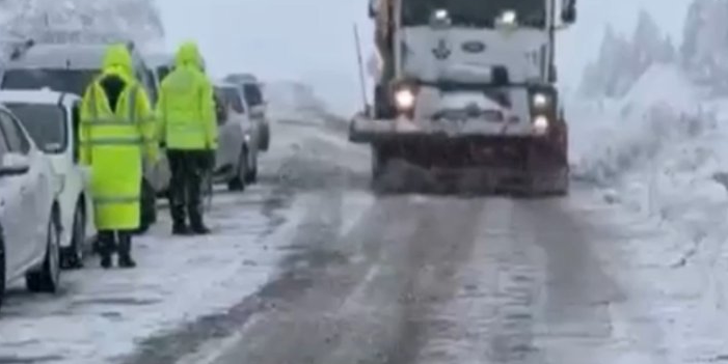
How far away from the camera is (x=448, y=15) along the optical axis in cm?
3192

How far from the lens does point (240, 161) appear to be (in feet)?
105

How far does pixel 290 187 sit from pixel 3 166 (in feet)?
53.5

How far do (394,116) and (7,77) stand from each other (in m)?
6.47

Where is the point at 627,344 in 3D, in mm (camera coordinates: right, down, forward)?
(1543, 954, 15485)

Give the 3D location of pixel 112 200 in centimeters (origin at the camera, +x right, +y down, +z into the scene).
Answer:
(-200, 15, 2094)

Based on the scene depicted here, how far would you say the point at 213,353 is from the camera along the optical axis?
15011 mm

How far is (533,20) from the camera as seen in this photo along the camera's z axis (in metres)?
31.9

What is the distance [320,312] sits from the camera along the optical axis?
17.3 meters

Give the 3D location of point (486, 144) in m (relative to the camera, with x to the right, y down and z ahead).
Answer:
(1.47, -0.45, 31.66)

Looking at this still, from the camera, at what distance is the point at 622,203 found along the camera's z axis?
29.5 meters

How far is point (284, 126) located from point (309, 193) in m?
30.7

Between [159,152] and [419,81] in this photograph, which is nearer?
[159,152]

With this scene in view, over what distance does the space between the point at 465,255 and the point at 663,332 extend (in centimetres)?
602

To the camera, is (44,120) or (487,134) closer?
(44,120)

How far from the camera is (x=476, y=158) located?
105 ft

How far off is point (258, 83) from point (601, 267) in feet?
74.8

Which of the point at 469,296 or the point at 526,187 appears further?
the point at 526,187

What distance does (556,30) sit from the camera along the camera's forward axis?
32.4 meters

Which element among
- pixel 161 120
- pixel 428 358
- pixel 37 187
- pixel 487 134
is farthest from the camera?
pixel 487 134

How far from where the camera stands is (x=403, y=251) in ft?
73.7

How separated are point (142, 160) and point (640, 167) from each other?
47.0 feet

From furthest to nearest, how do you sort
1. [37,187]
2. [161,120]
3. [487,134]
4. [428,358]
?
1. [487,134]
2. [161,120]
3. [37,187]
4. [428,358]
